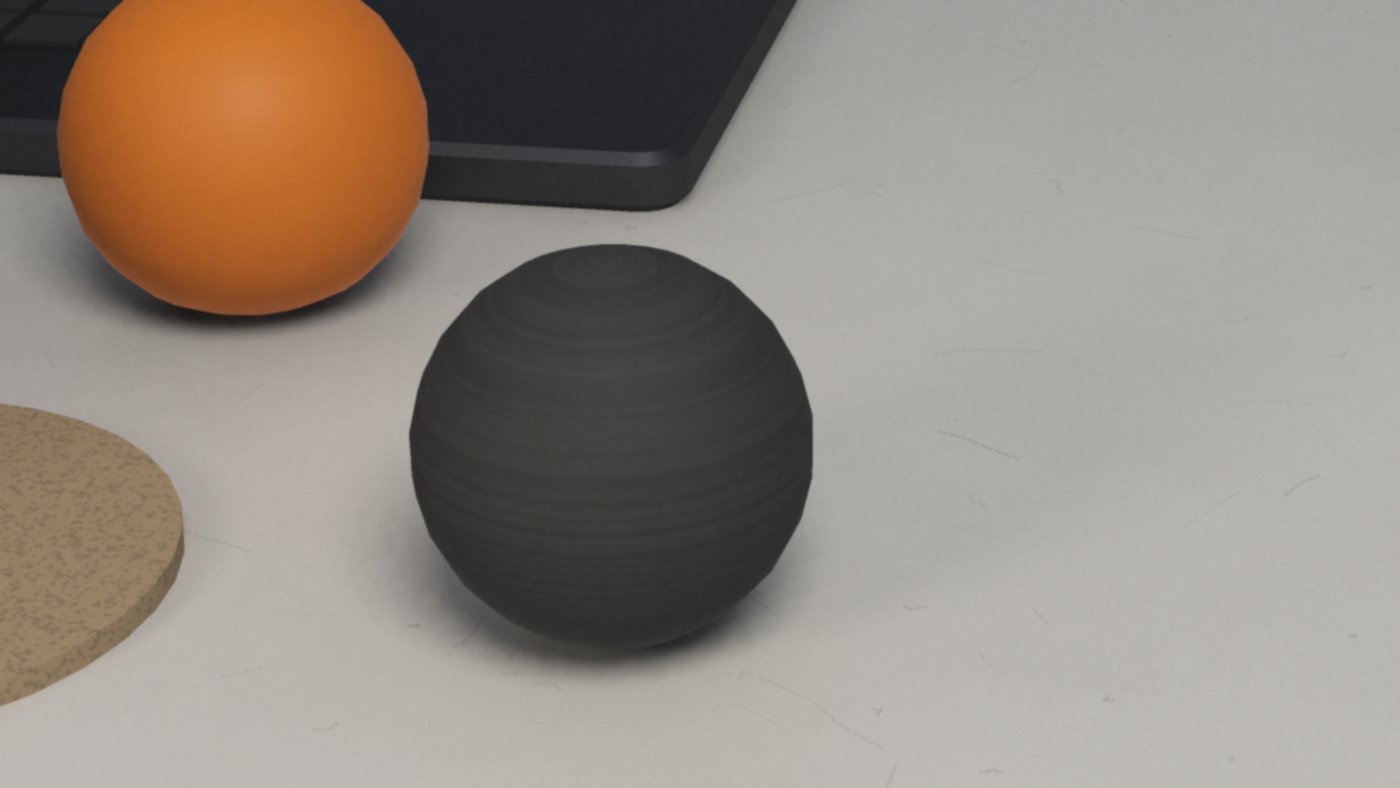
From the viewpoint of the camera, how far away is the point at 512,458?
0.422 metres

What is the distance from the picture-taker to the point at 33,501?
48.9 centimetres

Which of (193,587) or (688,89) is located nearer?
(193,587)

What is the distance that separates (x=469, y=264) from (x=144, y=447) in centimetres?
8.7

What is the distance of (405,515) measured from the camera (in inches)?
19.35

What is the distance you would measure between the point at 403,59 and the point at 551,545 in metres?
0.152

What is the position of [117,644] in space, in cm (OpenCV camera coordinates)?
(-8.3, 3.6, 45.7)

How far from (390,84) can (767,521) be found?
0.471 feet

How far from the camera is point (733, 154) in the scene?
62.6 centimetres

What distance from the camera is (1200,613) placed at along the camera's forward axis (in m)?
0.459

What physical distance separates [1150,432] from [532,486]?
0.429 ft

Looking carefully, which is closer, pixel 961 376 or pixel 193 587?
pixel 193 587

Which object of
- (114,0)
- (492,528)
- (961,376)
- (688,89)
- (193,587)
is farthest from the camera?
(114,0)

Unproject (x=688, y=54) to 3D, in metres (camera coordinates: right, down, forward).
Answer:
(-0.002, -0.069, 0.644)

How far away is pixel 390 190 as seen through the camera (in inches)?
21.34

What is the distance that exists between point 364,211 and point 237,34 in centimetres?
3.6

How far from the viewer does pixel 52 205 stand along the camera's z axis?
0.610 m

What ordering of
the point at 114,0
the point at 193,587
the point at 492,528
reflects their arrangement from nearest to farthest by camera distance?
the point at 492,528
the point at 193,587
the point at 114,0

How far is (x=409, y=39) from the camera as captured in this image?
2.152 ft

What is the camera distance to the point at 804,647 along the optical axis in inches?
17.81

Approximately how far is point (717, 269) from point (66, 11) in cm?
17.9

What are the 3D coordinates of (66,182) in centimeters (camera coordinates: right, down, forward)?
(-10.8, -3.6, 54.6)

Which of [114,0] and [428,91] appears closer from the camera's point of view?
[428,91]
